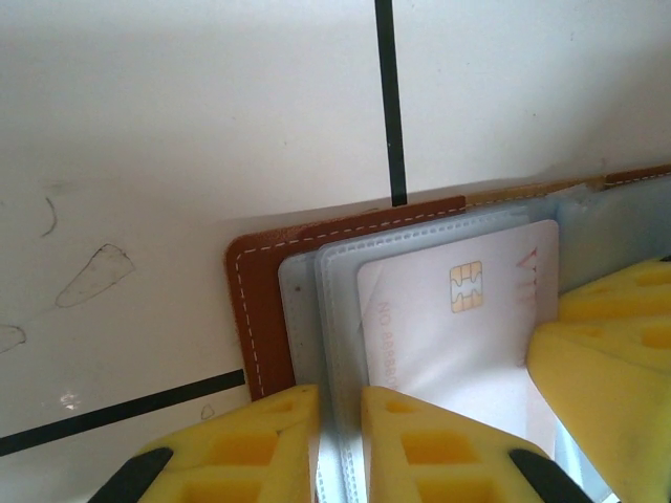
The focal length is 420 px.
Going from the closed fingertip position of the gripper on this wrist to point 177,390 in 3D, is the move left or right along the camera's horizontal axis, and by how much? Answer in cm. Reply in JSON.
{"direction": "left", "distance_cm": 3.5}

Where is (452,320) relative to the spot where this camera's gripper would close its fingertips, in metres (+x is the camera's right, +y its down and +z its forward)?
(0.027, -0.019, 0.004)

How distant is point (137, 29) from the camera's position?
0.234 feet

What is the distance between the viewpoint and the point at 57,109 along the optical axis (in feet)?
0.230

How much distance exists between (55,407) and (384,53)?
0.098 meters

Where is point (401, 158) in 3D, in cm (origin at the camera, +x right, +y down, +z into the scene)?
(1.5, -2.2, 9.4)

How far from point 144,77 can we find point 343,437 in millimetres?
86

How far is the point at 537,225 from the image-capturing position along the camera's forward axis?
10.1 centimetres

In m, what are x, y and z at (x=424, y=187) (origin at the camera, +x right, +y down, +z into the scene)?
(0.021, -0.016, 0.097)

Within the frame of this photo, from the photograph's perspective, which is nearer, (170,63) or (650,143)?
(170,63)

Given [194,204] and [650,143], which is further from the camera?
[650,143]

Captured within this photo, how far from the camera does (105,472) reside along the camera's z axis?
0.288 feet

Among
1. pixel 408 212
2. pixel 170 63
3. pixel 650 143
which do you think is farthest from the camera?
pixel 650 143

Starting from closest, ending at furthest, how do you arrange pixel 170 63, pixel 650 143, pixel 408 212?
pixel 170 63, pixel 408 212, pixel 650 143

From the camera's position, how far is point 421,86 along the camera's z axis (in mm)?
91

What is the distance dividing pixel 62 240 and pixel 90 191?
0.034ft

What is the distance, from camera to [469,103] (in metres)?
0.096

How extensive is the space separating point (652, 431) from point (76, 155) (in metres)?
0.114

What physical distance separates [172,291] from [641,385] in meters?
0.090

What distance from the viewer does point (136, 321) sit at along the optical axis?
0.083 meters

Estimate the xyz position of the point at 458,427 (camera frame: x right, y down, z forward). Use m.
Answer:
(0.021, 0.029, 0.070)

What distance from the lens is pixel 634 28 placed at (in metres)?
0.107

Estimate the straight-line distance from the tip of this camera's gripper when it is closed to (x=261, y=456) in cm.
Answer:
2.6

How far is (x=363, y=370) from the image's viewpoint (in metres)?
0.092

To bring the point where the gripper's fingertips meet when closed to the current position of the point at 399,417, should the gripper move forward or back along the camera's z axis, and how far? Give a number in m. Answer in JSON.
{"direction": "back", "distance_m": 0.021}
